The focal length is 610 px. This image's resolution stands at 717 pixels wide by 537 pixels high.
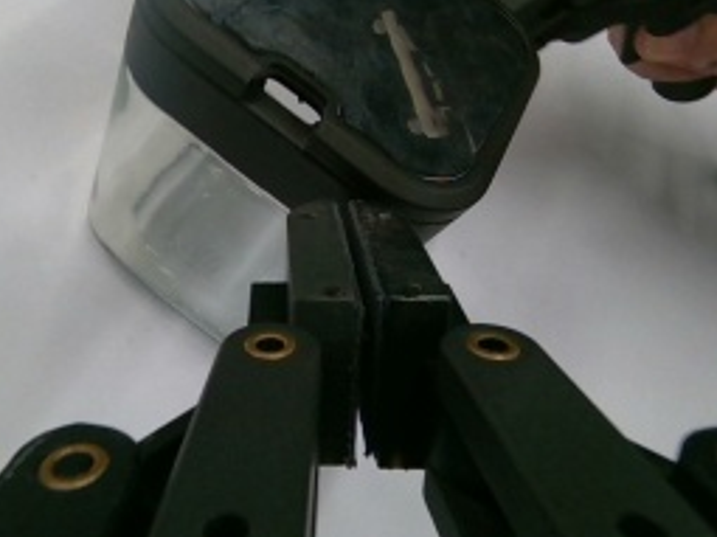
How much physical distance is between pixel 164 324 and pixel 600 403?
15.3cm

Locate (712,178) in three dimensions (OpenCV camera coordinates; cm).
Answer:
(18.2, -4.7, 34.0)

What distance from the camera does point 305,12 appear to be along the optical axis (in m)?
0.10

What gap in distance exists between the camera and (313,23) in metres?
0.10

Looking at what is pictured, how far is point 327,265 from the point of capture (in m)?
0.08

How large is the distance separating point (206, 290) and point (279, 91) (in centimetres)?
6.6

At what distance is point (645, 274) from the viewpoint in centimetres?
27.3

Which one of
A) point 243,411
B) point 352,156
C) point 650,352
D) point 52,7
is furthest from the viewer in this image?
point 650,352

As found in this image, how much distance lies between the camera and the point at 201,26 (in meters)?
0.09

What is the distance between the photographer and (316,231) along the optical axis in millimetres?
92

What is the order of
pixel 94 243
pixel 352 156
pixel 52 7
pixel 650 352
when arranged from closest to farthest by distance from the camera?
pixel 352 156, pixel 94 243, pixel 52 7, pixel 650 352

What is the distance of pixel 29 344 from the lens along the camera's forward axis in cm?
14.1

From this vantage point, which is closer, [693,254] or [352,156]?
[352,156]

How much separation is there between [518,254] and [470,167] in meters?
0.13

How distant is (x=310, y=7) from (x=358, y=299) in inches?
2.19

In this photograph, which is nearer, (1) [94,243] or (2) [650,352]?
(1) [94,243]

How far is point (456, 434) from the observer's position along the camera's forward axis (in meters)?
0.07

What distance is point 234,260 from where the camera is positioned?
135 mm

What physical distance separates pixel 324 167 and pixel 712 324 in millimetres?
241

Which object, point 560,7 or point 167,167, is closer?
point 167,167

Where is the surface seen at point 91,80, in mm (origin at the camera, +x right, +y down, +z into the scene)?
(-86, -60, 184)

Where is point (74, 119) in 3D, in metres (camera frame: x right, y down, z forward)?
(-0.087, -0.045, 0.175)
